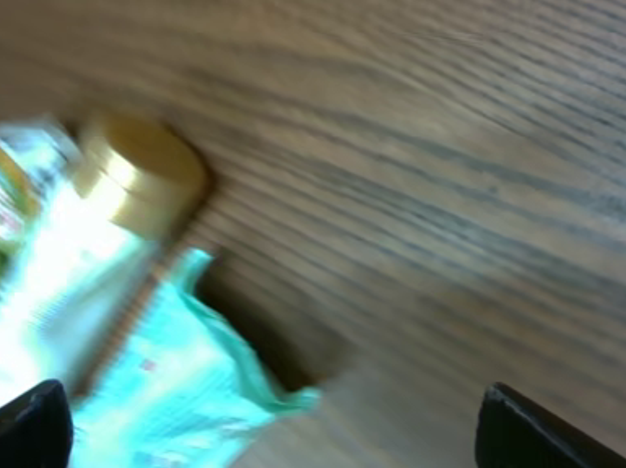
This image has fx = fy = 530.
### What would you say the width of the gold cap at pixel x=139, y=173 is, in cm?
5.0 cm

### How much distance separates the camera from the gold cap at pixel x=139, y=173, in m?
0.192 m

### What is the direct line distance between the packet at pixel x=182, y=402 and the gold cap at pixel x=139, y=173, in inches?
3.4 in

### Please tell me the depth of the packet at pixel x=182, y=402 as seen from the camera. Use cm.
19.8 cm

